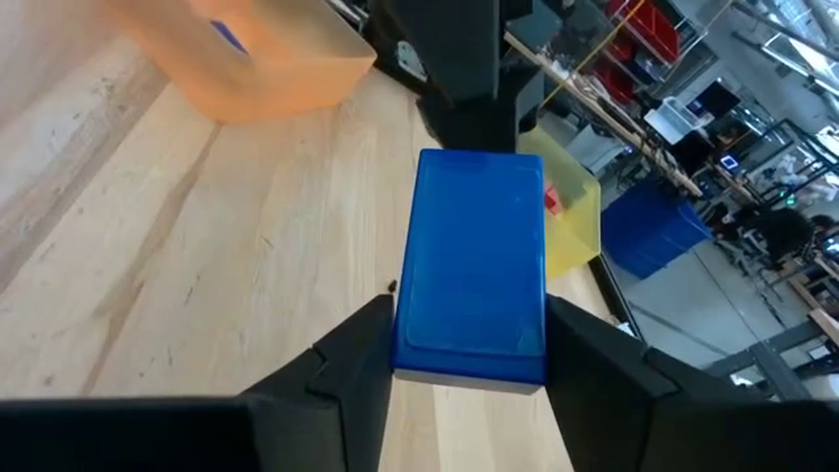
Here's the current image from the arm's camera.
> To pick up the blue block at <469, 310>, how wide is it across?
About 3.3 cm across.
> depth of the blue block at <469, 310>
It's about 9.6 cm away.
